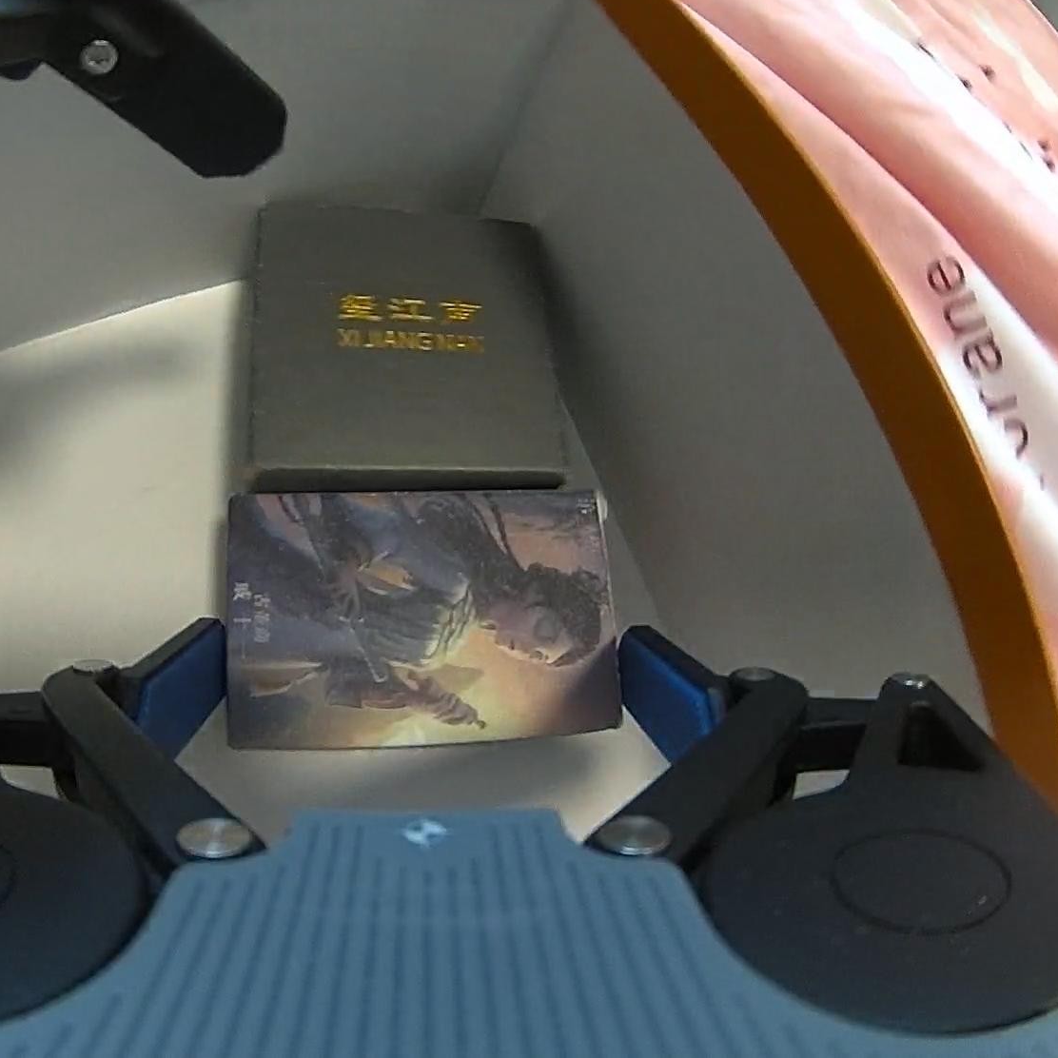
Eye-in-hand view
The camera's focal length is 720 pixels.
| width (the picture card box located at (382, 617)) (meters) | 0.049 |
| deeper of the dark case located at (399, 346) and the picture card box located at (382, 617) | dark case |
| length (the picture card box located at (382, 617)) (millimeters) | 74 |
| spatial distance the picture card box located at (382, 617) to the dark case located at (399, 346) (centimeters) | 6.5 |
